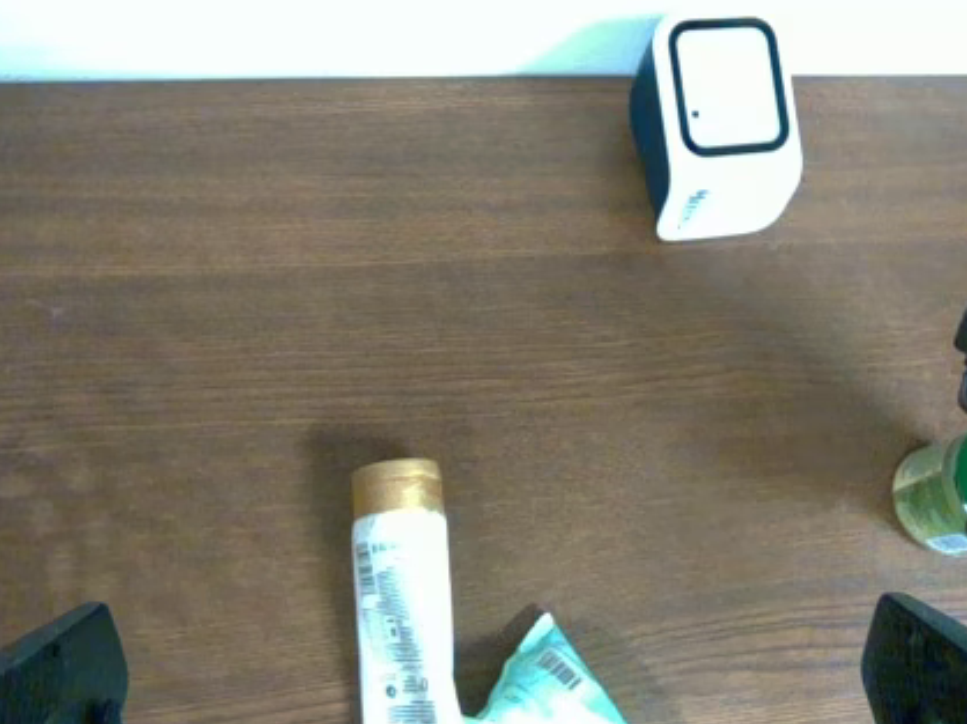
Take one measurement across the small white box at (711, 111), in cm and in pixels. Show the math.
Real span ≈ 13.6 cm
Endpoints: (697, 20), (732, 234)
Span in pixels = sqrt((732 - 697)^2 + (234 - 20)^2) = 217 px
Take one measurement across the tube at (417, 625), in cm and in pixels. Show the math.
Real span ≈ 4.6 cm
Endpoints: (360, 630), (453, 623)
Span in pixels = sqrt((453 - 360)^2 + (630 - 623)^2) = 93 px
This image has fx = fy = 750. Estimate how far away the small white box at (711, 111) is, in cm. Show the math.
Distance from the camera = focal length * real span / span in pixels = 750 * 13.6 / 217 = 47.0 cm
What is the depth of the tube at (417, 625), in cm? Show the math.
Distance from the camera = focal length * real span / span in pixels = 750 * 4.6 / 93 = 37.1 cm
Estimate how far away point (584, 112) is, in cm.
53.6
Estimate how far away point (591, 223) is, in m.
0.51
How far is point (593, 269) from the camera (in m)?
0.49
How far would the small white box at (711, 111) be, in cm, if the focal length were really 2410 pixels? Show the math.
Distance from the camera = focal length * real span / span in pixels = 2410 * 13.6 / 217 = 151.0 cm
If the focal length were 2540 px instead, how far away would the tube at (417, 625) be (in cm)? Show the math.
Distance from the camera = focal length * real span / span in pixels = 2540 * 4.6 / 93 = 125.6 cm
